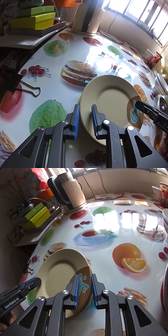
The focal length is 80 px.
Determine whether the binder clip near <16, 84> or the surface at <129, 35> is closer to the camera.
the binder clip near <16, 84>

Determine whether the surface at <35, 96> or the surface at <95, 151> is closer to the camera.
the surface at <95, 151>

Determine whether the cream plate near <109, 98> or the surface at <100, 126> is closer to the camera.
the surface at <100, 126>

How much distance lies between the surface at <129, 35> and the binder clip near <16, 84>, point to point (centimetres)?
about 79 centimetres

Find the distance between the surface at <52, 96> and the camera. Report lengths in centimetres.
about 15 centimetres

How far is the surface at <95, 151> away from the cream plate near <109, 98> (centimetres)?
about 11 centimetres

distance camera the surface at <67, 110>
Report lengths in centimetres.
about 14 centimetres

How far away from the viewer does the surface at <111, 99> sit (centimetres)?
about 15 centimetres

